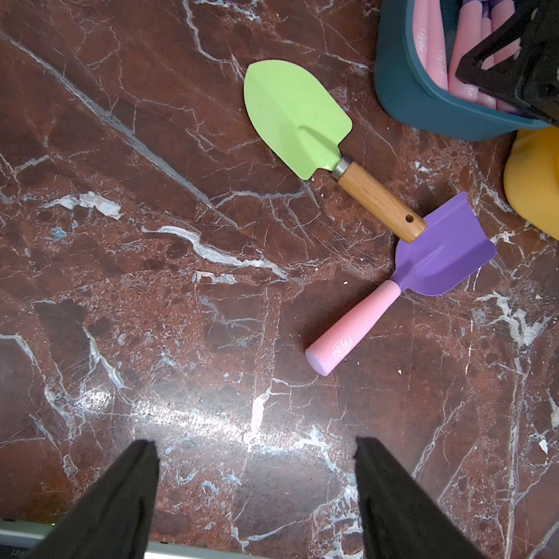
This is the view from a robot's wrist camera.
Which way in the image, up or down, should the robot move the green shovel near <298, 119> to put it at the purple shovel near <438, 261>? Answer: down
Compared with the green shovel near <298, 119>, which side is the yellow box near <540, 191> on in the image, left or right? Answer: right
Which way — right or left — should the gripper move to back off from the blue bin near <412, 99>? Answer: left
